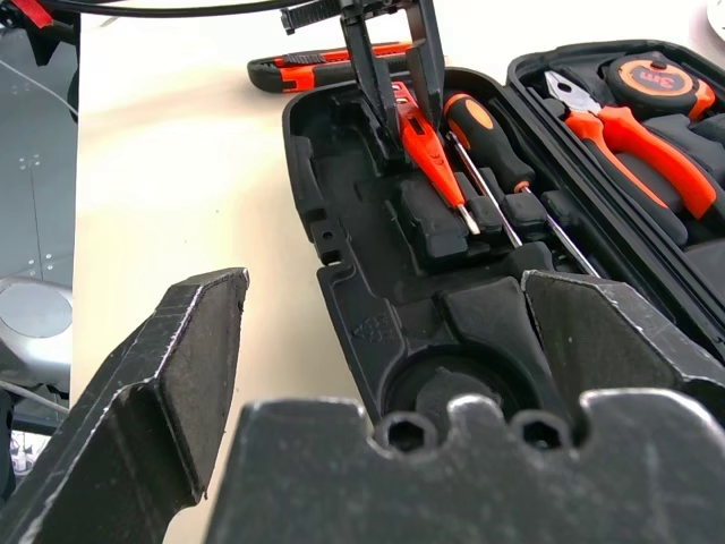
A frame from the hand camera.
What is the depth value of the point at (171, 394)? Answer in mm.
60

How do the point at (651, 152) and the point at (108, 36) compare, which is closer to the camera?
point at (651, 152)

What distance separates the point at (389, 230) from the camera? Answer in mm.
232

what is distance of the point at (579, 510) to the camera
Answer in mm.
39

